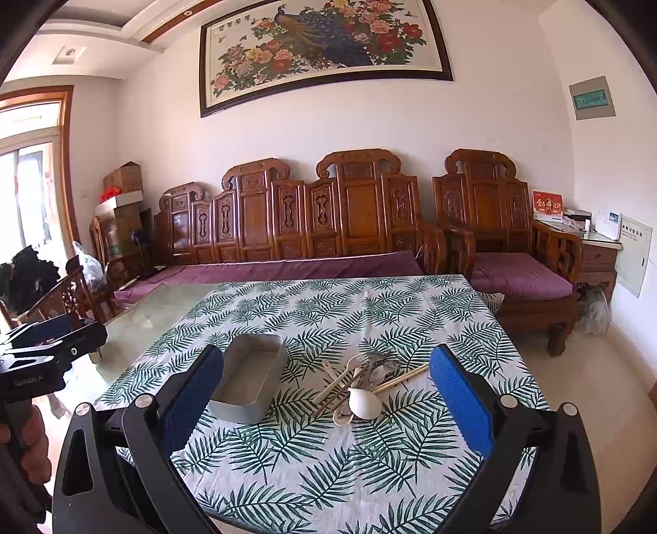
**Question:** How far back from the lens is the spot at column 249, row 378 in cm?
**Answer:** 48.7 cm

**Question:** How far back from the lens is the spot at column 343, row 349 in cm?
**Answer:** 55.4 cm

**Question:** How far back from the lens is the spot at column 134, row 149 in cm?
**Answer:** 168.7 cm

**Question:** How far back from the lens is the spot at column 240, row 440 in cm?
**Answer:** 33.9 cm

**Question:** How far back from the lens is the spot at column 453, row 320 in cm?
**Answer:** 59.7 cm

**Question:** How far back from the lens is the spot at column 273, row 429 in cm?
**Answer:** 36.4 cm

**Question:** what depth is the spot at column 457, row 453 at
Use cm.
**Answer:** 27.1 cm

